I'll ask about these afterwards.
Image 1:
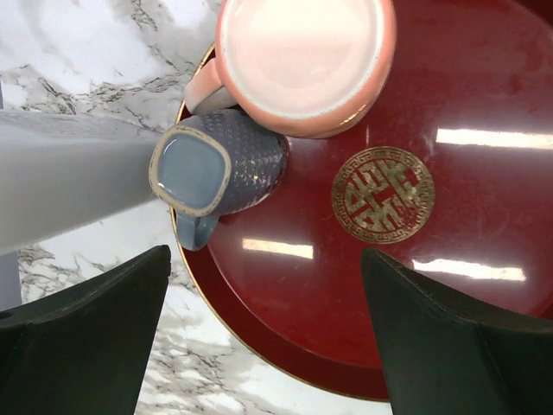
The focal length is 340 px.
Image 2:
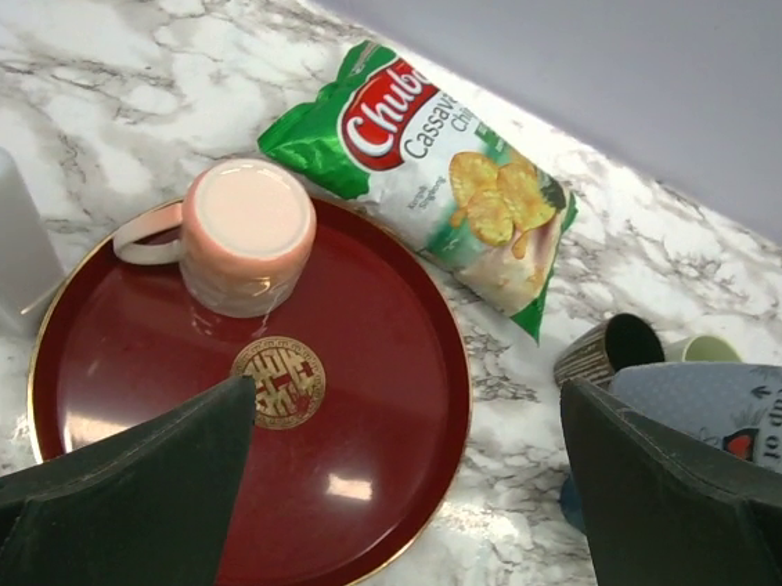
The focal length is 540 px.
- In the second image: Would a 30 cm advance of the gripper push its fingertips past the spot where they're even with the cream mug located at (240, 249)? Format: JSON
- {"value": true}
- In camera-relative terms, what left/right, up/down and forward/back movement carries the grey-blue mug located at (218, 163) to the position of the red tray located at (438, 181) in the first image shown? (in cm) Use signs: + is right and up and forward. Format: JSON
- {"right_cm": 13.9, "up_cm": -0.3, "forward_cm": 6.6}
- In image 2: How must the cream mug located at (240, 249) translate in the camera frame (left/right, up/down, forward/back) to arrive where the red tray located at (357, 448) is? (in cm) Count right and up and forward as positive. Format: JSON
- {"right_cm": 6.1, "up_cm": -14.1, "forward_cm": 8.2}
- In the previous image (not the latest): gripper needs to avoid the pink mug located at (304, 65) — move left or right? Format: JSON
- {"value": "left"}
